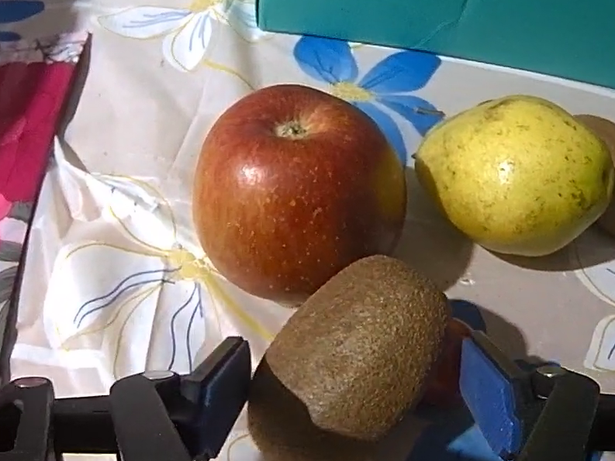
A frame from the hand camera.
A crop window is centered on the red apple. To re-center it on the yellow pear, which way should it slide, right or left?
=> Right
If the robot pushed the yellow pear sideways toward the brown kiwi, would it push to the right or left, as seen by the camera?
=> Left
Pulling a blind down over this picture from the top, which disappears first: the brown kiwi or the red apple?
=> The red apple
